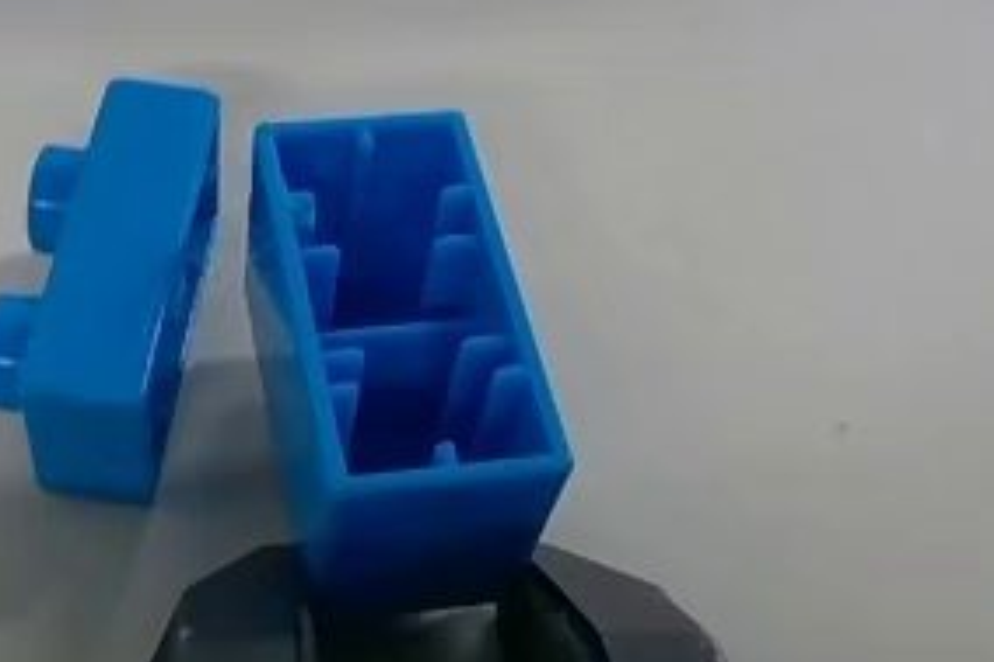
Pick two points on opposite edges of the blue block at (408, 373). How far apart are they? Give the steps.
Physical span ≈ 3.7 cm
Edges: (355, 115), (455, 602)
Span in the image = √((455 - 355)² + (602 - 115)²) = 497 px
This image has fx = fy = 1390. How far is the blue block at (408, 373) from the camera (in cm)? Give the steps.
Distance from the camera = focal length × physical span / span in the image = 1390 × 3.7 / 497 = 10.3 cm
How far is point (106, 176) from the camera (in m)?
0.11
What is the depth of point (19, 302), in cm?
10.5
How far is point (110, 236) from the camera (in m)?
0.11
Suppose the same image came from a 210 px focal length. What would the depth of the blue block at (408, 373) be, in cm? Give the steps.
Distance from the camera = focal length × physical span / span in the image = 210 × 3.7 / 497 = 1.6 cm
